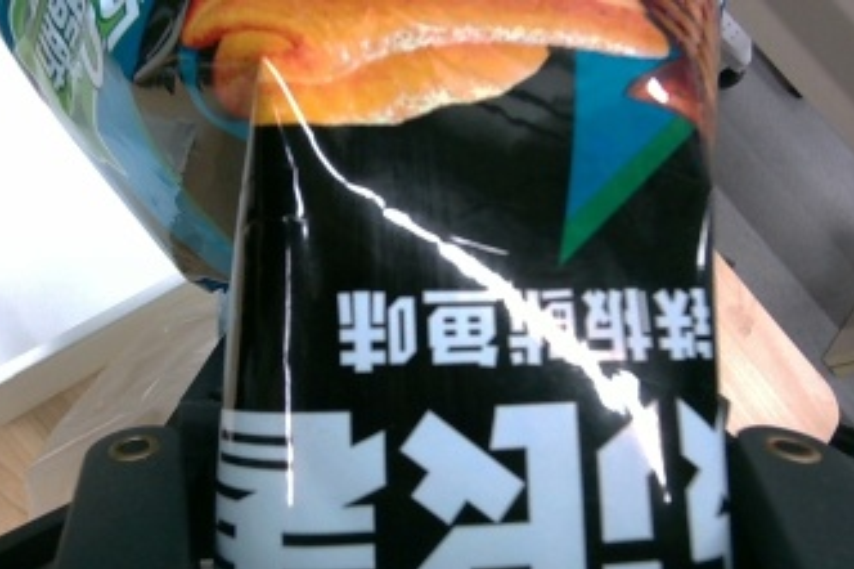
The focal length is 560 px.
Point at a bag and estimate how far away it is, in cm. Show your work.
Position in the image: (464, 310)
Endpoints: (232, 314), (711, 300)
Size in the image = √((711 − 232)² + (314 − 300)²) = 479 px
Real size ≈ 5.4 cm
Distance = focal length × real size / size in the image = 560 × 5.4 / 479 = 6.3 cm
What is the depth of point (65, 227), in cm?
27.3
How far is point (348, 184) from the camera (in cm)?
6.0
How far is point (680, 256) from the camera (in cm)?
6.2
